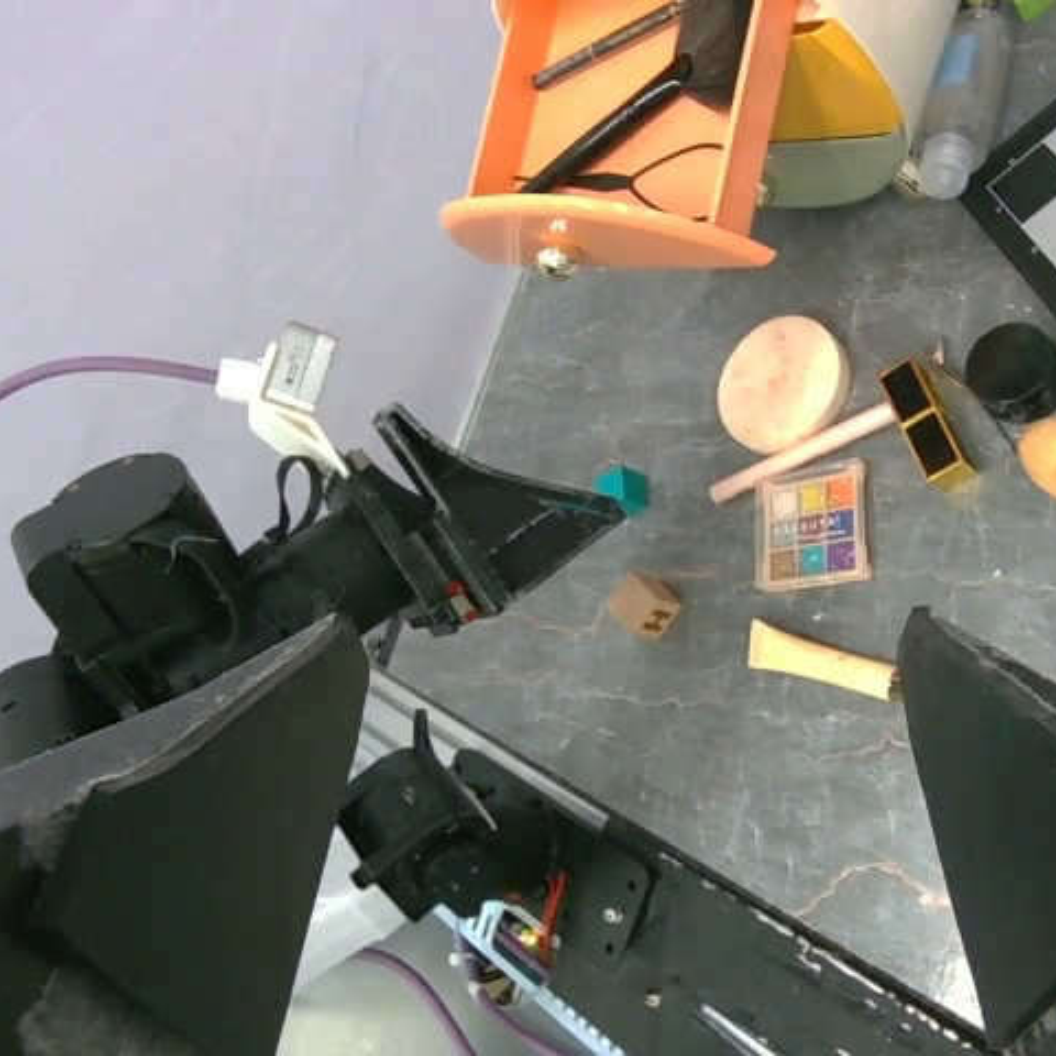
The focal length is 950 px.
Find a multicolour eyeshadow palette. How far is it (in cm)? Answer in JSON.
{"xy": [810, 500], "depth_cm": 57.2}
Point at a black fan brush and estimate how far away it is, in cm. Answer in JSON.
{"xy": [711, 49], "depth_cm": 45.5}
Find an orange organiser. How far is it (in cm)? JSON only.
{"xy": [518, 232], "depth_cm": 47.6}
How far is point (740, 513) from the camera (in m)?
0.609
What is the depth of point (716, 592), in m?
0.605
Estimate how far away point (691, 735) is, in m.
0.590
